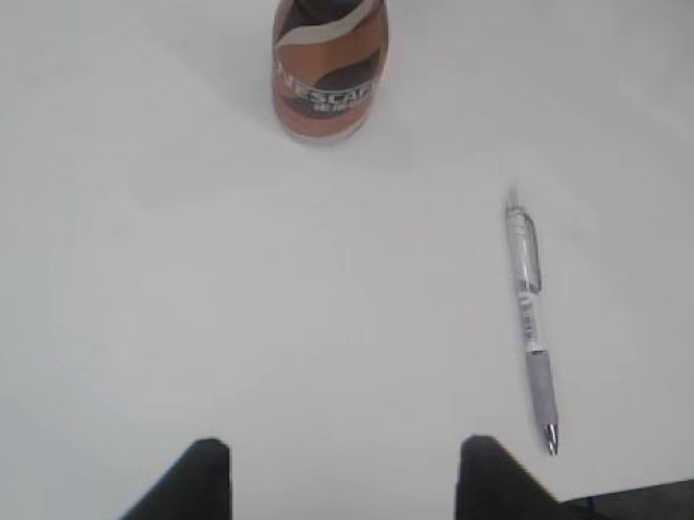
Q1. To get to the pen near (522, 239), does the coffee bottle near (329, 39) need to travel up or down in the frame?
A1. Down

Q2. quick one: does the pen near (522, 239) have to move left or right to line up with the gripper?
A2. Left

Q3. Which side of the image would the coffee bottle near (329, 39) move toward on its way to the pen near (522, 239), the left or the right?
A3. Right

